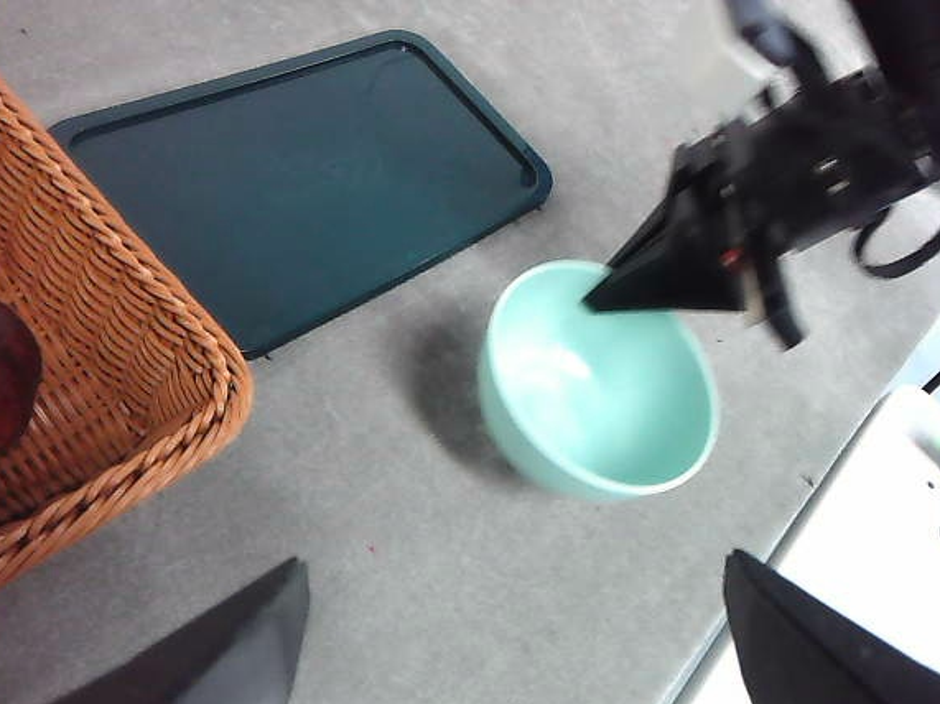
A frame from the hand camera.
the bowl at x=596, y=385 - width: 120 mm
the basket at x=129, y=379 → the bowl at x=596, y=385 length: 230 mm
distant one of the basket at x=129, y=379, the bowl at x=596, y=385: The bowl
